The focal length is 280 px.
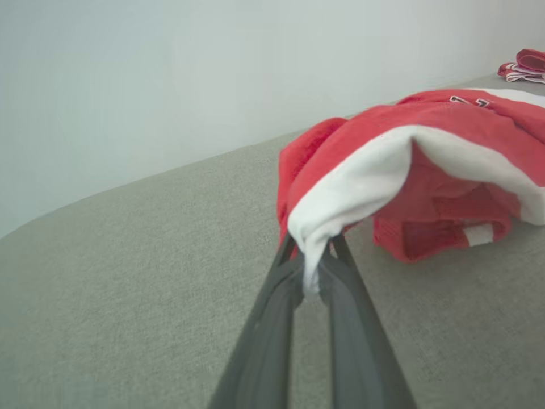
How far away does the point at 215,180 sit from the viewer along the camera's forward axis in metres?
0.341

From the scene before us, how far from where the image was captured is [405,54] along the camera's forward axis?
1.838 ft

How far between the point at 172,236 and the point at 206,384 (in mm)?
144

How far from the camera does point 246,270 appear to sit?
0.697 ft

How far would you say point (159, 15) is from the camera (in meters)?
0.463

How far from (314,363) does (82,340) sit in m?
0.169

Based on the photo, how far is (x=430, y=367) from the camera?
0.134 m

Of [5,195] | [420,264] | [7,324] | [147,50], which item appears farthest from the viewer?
[5,195]

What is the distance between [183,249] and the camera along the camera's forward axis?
0.823 ft

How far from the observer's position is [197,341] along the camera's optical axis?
0.591 feet

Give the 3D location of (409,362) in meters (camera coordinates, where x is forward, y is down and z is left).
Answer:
(0.138, 0.087, -0.075)

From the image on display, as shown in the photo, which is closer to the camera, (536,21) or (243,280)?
(243,280)

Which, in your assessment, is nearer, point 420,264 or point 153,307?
point 420,264

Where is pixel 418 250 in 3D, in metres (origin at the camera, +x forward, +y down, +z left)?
(0.179, 0.032, -0.101)

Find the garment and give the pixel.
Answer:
(456, 147)

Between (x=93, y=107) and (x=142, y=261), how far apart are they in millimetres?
385

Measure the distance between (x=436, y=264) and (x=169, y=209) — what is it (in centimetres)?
26.4

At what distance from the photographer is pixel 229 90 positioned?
1.756 feet

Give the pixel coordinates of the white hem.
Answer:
(343, 192)
